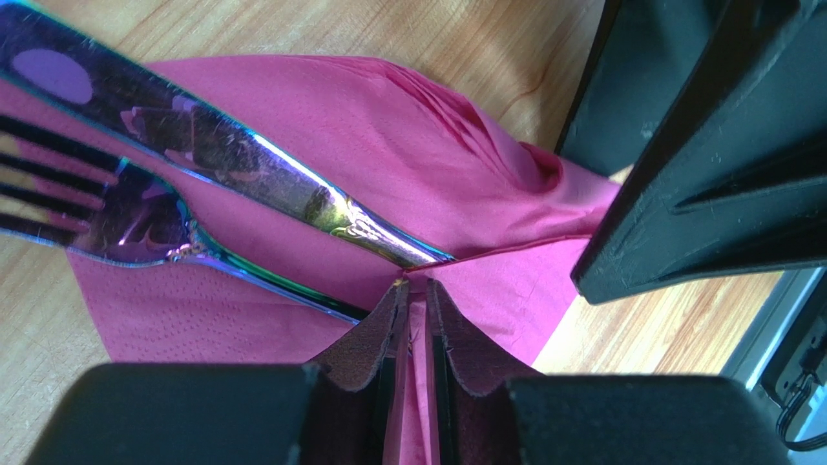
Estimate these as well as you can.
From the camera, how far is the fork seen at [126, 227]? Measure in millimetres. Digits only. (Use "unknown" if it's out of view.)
109
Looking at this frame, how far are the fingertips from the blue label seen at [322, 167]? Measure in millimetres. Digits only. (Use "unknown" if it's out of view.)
unknown
